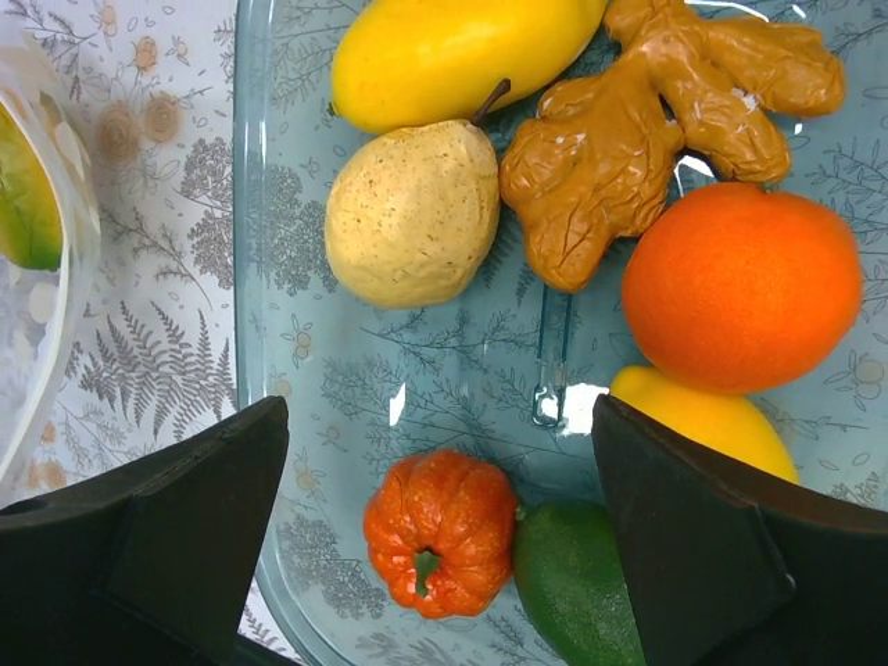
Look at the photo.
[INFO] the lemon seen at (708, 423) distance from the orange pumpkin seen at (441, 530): 12.2 centimeters
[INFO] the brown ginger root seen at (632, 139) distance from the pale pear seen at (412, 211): 8.7 centimeters
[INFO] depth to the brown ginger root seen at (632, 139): 20.4 centimeters
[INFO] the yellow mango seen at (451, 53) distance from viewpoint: 20.4 centimeters
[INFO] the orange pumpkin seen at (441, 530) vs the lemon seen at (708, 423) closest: the lemon
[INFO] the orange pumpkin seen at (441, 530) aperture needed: 7.1 centimeters
